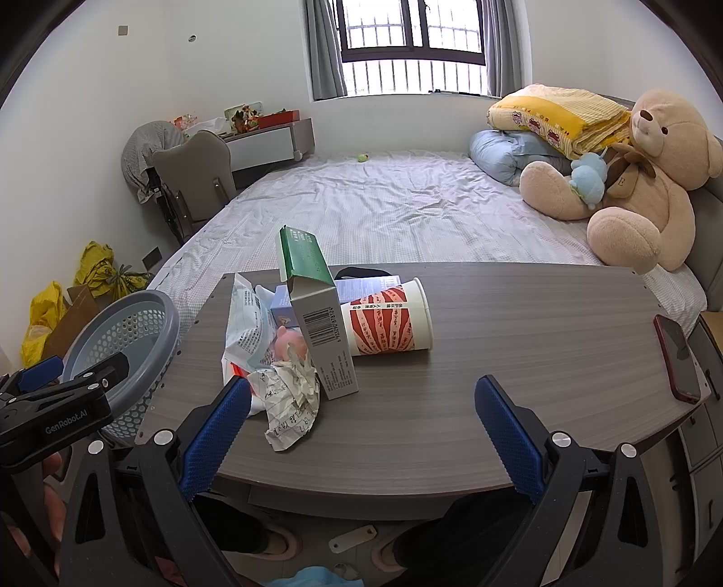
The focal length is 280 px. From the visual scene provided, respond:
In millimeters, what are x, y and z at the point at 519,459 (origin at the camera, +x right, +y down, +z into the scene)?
(49, 47, 67)

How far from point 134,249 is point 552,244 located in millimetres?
1989

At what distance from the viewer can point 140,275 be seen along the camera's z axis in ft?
3.588

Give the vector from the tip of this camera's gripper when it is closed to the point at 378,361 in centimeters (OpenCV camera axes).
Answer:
(1.5, 1.7, 15.2)

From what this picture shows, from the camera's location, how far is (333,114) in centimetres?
144.9

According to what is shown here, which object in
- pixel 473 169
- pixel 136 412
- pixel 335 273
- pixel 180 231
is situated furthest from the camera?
pixel 180 231

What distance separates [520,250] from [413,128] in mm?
1334

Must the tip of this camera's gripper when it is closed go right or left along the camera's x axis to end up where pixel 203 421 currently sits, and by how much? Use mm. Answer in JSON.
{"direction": "left", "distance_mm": 54}

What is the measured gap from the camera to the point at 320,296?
172mm

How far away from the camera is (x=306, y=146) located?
1399mm

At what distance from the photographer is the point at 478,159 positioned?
1179mm

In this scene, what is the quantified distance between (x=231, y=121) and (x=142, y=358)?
5.528ft

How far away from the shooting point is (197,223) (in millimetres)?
1301

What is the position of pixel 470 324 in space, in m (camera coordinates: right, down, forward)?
(0.124, 0.018, 0.305)

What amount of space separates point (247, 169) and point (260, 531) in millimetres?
1672

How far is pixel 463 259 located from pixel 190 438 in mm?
593

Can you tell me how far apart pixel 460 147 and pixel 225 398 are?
1908mm

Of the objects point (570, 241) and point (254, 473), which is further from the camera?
point (570, 241)

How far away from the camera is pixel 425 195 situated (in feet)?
2.921

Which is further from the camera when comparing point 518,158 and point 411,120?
point 411,120

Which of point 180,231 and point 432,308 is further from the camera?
point 180,231

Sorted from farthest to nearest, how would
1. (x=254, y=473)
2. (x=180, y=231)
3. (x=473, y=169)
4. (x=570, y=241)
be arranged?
(x=180, y=231)
(x=473, y=169)
(x=570, y=241)
(x=254, y=473)

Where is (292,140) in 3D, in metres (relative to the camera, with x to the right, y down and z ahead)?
(-0.364, -0.862, 1.207)

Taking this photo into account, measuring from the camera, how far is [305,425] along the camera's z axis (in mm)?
213

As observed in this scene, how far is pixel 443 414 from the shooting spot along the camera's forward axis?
22.8 centimetres

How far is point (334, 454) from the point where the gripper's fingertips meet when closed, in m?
0.120

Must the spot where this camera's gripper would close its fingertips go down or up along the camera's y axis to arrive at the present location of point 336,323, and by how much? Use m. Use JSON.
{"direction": "up", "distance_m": 0.026}
